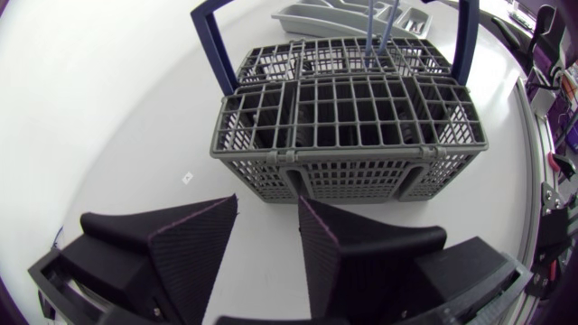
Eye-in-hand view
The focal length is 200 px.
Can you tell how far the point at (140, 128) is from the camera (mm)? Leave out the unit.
419
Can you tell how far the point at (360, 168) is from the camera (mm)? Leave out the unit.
147
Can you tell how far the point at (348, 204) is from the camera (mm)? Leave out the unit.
218
